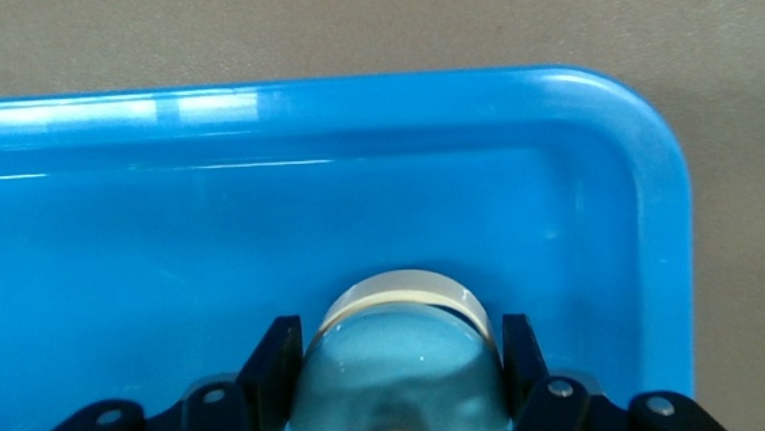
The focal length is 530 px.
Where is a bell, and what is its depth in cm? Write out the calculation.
Pixel: (404, 361)
Endpoints: (302, 369), (501, 369)
Apparent span = 501 - 302 = 199 px
Actual span ≈ 5.3 cm
Distance from the camera = focal length * actual span / apparent span = 530 * 5.3 / 199 = 14.1 cm
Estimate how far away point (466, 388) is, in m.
0.13
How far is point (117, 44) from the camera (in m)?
0.17
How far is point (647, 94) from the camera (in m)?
0.16
